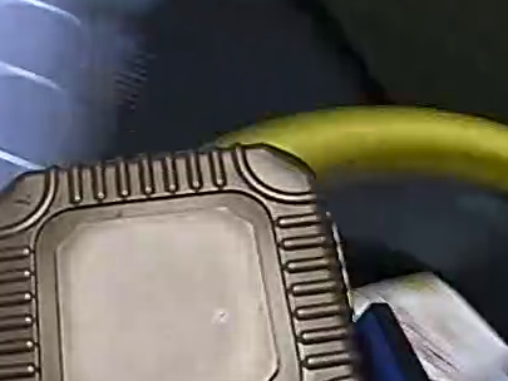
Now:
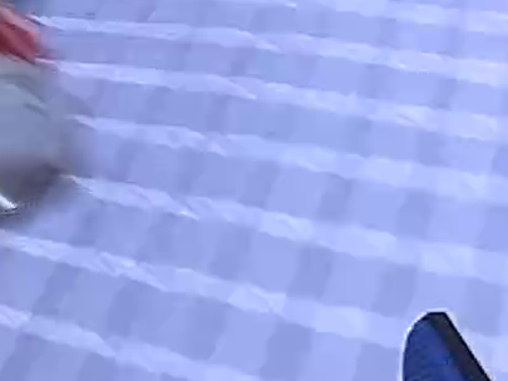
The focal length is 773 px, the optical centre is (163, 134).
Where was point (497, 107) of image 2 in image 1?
out of view
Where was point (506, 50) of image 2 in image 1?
out of view
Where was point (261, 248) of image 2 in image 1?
out of view
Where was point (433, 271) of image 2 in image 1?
out of view
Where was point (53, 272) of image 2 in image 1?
out of view
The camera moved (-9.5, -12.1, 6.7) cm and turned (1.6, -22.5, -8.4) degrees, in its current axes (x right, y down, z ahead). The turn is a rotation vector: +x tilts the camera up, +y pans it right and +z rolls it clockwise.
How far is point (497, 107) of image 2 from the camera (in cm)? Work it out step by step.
Match in image 1: out of view, so can't triangulate
Estimated depth ≈ 24.9 cm
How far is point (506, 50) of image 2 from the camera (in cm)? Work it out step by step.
Match in image 1: out of view, so can't triangulate
Estimated depth ≈ 26.5 cm
